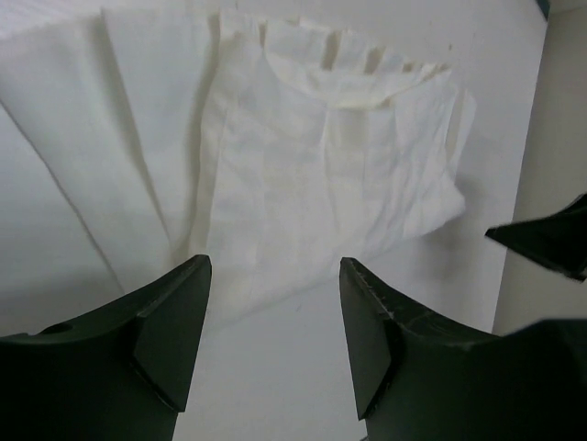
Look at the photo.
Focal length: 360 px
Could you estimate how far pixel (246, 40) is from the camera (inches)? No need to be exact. about 9in
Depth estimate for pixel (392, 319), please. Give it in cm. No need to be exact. about 8cm
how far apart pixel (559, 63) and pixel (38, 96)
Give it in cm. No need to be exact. about 87cm
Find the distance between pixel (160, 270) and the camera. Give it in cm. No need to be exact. about 22cm
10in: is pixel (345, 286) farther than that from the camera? no
